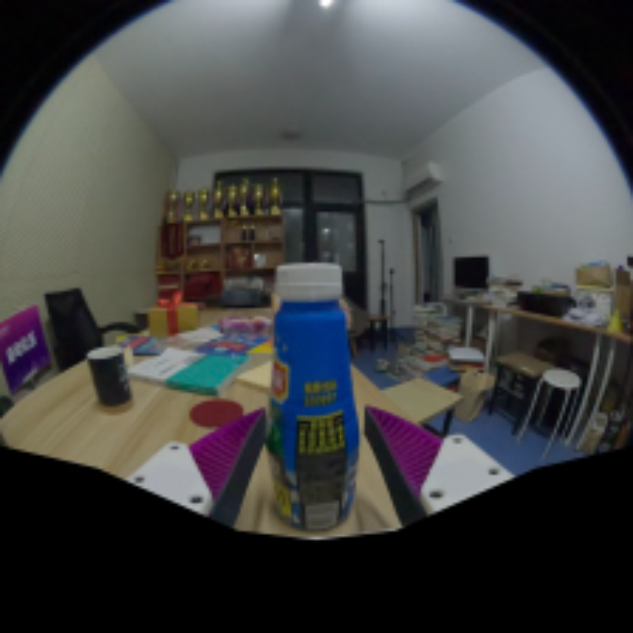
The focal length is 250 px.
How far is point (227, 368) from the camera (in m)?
0.488
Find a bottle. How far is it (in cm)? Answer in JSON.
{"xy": [312, 436], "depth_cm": 11.7}
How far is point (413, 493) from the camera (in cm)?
6.4
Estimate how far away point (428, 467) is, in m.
0.077
